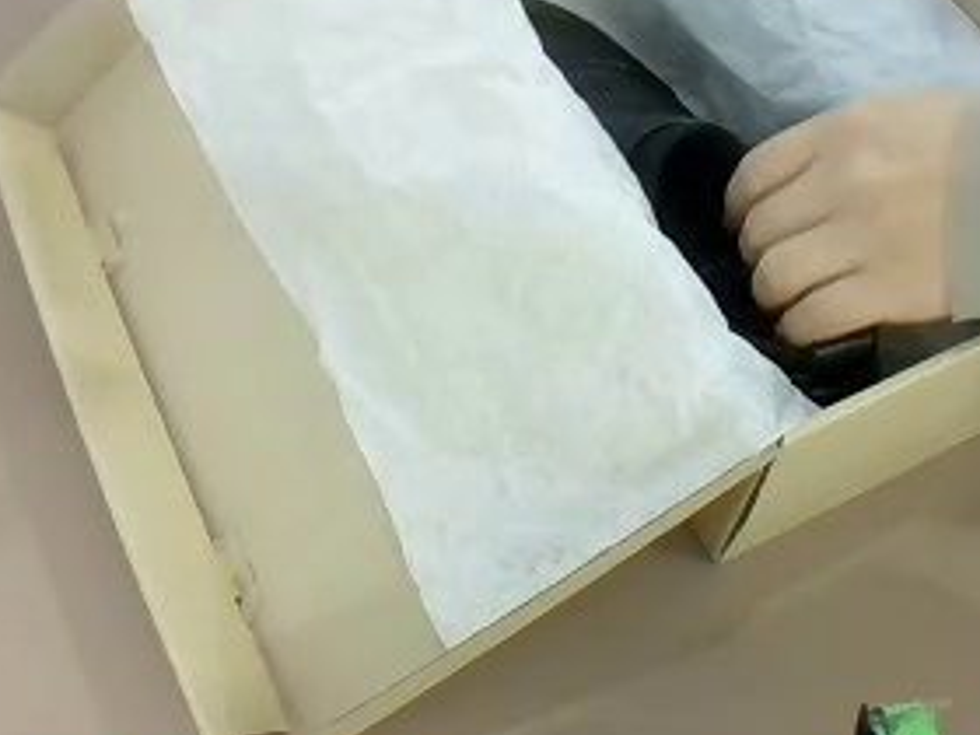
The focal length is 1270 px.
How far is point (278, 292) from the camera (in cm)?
48.9
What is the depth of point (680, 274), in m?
0.415
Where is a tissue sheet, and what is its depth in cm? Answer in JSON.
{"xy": [537, 369], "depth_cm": 42.8}
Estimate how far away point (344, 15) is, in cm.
48.8
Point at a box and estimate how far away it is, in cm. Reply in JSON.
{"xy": [257, 533], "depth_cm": 49.0}
